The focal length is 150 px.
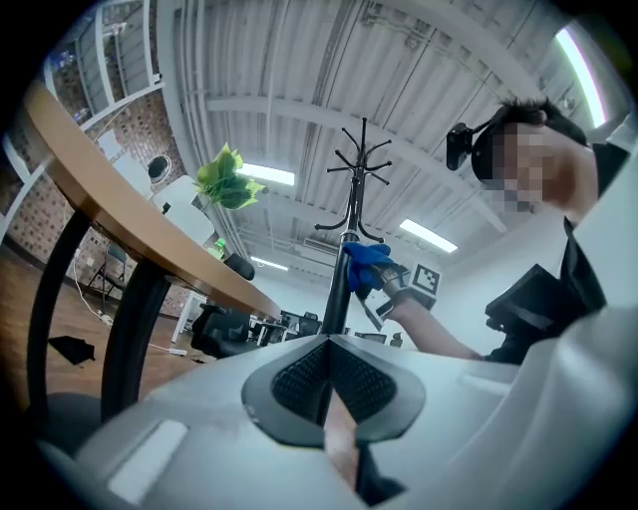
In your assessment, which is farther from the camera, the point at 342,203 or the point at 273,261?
the point at 273,261

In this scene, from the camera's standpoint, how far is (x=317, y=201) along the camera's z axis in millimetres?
2804

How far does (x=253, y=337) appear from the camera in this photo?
4.136 m

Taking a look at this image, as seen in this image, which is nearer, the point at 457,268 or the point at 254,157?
the point at 254,157

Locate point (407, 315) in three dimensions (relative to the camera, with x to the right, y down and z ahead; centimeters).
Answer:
(14.9, 10.1, 25.0)

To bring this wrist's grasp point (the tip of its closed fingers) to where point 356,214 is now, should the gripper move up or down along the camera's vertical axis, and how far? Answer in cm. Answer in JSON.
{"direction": "up", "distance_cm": 19.5}

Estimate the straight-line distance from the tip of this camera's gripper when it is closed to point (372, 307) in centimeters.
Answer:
19.0

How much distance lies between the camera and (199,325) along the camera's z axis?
0.713m

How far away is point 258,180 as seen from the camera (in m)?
2.573

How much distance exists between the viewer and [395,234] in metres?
3.064

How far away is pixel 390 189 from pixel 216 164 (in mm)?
2551

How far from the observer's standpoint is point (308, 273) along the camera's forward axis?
5.542 meters

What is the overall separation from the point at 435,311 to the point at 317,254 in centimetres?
320.2

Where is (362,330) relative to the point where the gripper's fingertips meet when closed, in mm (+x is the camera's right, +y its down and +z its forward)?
(1291, 2459, 4980)

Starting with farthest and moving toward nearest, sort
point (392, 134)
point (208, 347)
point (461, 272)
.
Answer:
point (461, 272), point (392, 134), point (208, 347)

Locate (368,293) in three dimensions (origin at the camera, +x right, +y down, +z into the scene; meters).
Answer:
(0.090, 0.070, 0.312)

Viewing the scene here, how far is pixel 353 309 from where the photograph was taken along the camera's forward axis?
5332mm

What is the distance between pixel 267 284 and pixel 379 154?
4.923m

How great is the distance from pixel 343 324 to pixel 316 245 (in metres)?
3.353

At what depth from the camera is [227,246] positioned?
407.0 centimetres

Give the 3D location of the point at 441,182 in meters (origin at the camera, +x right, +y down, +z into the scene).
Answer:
(1.765, -1.207, 1.832)

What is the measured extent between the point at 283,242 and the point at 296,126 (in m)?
2.660

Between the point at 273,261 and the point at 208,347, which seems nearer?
the point at 208,347

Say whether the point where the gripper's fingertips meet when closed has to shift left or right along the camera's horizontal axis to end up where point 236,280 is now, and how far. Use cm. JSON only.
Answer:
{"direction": "left", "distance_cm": 10.5}

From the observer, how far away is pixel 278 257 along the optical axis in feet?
15.609

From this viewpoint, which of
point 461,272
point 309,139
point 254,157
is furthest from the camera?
point 461,272

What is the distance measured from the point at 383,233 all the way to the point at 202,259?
10.767 ft
